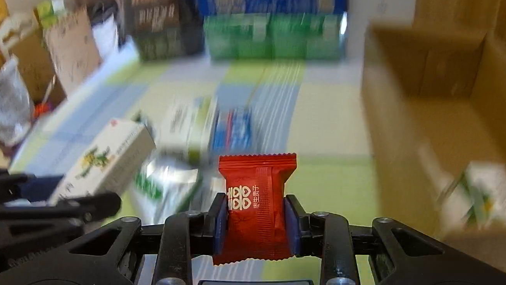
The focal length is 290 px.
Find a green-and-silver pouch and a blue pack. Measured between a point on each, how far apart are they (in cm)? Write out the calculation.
Green-and-silver pouch: at (166, 185), depth: about 29.8 cm
Blue pack: at (234, 125), depth: about 37.9 cm
Offset across the image: about 9.5 cm
Depth offset = 37.9 - 29.8 = 8.1 cm
Total distance = sqrt(offset across the image^2 + depth offset^2) = sqrt(9.5^2 + 8.1^2) = 12.5 cm
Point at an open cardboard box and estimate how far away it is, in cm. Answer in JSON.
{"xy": [430, 80], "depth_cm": 39.7}
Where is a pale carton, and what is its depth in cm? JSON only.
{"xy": [190, 127], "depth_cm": 37.9}
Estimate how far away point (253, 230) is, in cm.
12.8
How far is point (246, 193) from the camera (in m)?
0.14
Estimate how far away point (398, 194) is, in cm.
21.7
